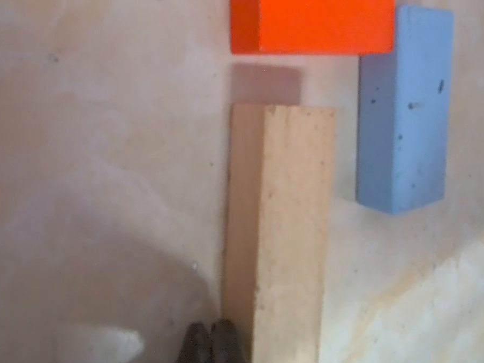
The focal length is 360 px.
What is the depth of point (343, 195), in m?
0.121
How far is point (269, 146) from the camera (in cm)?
8.5
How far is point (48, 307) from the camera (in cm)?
7.7
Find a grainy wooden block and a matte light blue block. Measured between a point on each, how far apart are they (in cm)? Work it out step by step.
Grainy wooden block: pixel (282, 137), depth ≈ 8.6 cm
Matte light blue block: pixel (407, 77), depth ≈ 10.7 cm
Gap across the image ≈ 4.5 cm
Depth gap = 10.7 - 8.6 = 2.1 cm
Distance = √(gap across the image² + depth gap²) = √(4.5² + 2.1²) = 5.0 cm
